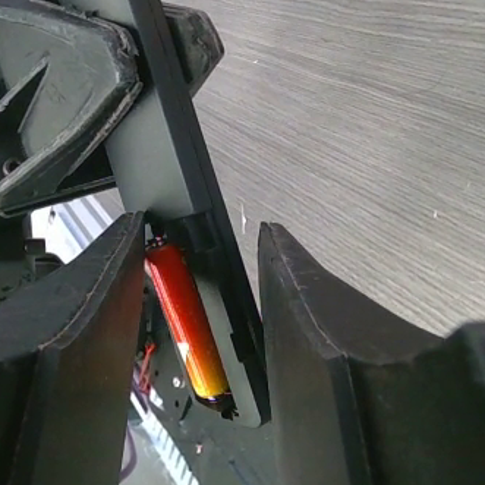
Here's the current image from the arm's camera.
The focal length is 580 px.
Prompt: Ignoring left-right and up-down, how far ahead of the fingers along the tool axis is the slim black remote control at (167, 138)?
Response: 8 millimeters forward.

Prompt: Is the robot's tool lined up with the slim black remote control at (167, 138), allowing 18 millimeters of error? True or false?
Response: false

